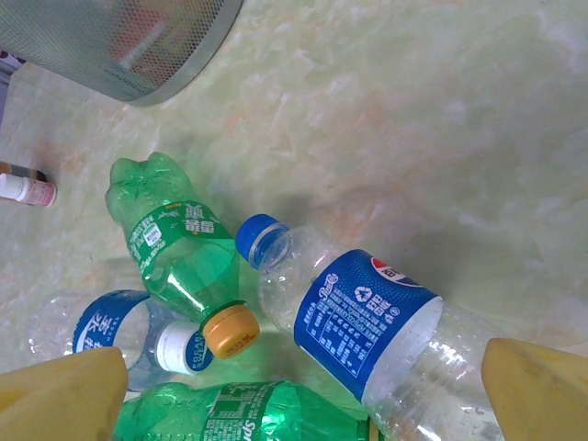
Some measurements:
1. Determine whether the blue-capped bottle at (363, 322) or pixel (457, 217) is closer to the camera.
The blue-capped bottle at (363, 322).
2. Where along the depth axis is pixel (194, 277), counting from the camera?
0.203 meters.
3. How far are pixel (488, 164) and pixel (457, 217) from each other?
0.030 meters.
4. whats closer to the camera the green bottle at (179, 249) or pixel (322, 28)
The green bottle at (179, 249).
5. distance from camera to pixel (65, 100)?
0.463 meters.
